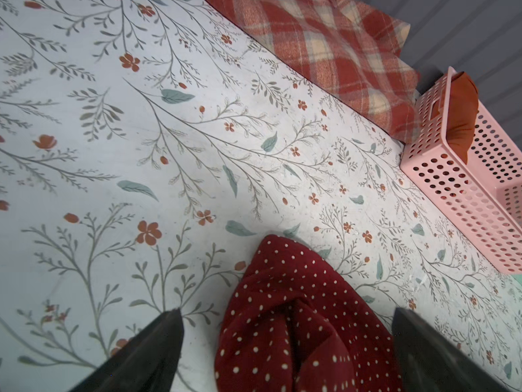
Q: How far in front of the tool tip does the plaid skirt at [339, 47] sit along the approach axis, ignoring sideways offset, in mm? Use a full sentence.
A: The forward offset of the plaid skirt at [339, 47] from the gripper's fingertips along the gripper's axis is 365 millimetres.
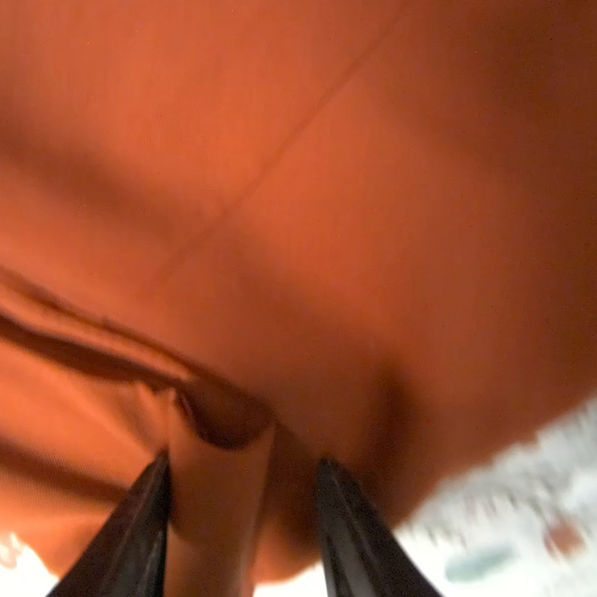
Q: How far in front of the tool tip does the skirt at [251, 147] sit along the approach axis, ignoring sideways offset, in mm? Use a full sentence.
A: The forward offset of the skirt at [251, 147] from the gripper's fingertips along the gripper's axis is 20 millimetres.
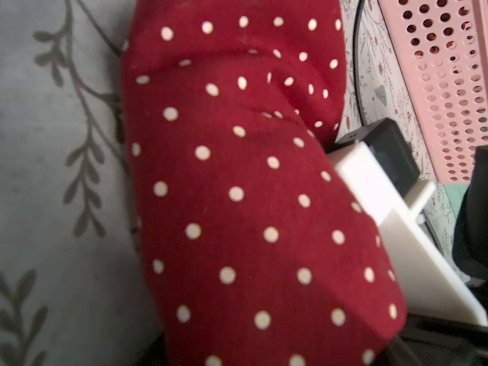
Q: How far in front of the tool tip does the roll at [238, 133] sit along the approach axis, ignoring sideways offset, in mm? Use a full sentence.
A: The forward offset of the roll at [238, 133] from the gripper's fingertips along the gripper's axis is 11 millimetres.
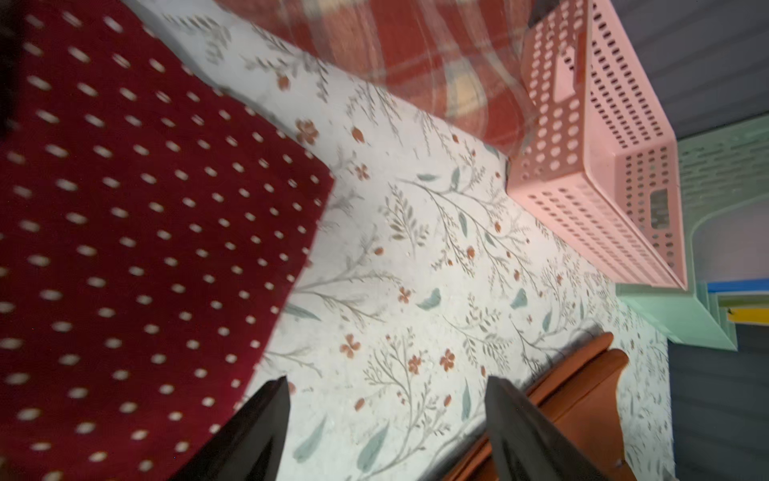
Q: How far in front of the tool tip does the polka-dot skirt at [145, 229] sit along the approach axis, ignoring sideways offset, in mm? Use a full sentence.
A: The forward offset of the polka-dot skirt at [145, 229] from the gripper's fingertips along the gripper's axis is 46 millimetres.
